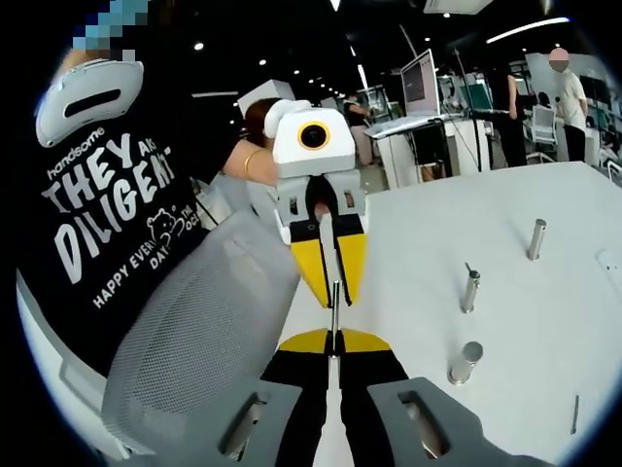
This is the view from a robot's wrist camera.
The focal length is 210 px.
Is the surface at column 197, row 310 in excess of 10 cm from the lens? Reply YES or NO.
YES
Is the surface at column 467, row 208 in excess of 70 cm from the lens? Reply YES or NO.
NO
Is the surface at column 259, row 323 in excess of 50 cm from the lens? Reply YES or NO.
NO
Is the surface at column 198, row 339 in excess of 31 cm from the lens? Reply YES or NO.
NO
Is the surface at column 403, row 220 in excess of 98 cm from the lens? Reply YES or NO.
NO
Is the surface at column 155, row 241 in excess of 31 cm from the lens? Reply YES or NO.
NO
